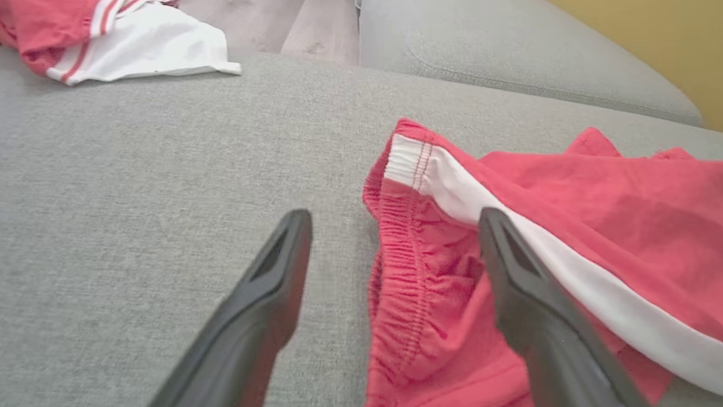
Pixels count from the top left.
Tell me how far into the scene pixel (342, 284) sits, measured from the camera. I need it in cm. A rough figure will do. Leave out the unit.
20

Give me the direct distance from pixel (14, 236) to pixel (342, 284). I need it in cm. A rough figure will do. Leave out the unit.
15

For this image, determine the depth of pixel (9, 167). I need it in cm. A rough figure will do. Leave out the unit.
23

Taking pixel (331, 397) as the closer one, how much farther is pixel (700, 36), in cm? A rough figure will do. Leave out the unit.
58

